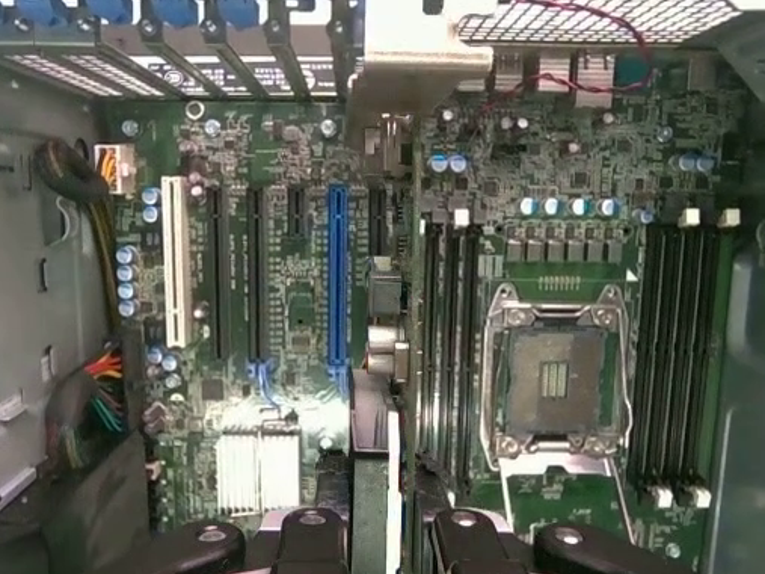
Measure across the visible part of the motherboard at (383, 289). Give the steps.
Actual size ~ 31.8 cm
Edge pixels: (116, 271), (724, 314)
Size in the image = sqrt((724 - 116)**2 + (314 - 271)**2) = 610 px
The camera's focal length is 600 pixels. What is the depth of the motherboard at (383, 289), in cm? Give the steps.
Depth = focal length * actual size / size in the image = 600 * 31.8 / 610 = 31.3 cm
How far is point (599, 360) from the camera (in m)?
0.314
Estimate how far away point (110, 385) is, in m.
0.293
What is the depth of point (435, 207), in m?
0.303
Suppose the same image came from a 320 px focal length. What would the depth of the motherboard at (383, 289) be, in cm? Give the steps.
Depth = focal length * actual size / size in the image = 320 * 31.8 / 610 = 16.7 cm
